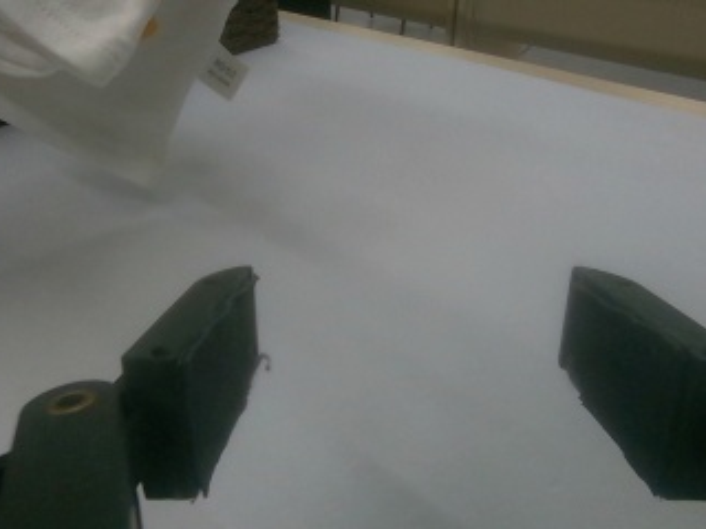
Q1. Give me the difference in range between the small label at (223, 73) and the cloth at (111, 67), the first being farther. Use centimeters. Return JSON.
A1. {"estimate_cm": 9.3}

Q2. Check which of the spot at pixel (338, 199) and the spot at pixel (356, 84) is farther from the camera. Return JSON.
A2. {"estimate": "spot at pixel (356, 84)"}

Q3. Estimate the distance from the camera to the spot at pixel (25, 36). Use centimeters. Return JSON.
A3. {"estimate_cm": 16.1}

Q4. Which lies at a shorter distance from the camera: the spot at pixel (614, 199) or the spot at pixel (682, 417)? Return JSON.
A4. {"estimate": "spot at pixel (682, 417)"}

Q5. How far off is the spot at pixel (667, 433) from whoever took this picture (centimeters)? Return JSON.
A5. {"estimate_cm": 6.8}

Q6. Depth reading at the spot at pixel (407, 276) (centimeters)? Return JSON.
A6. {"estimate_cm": 21.7}

